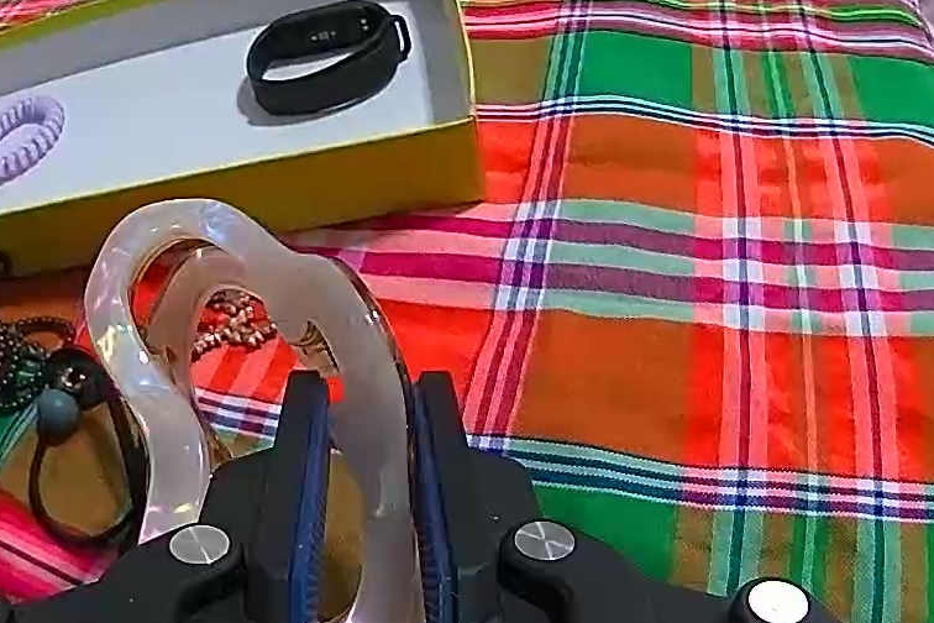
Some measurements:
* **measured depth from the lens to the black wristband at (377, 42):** 28.8 cm.
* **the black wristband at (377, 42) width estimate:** 6.9 cm.
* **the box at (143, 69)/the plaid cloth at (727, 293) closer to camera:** The plaid cloth.
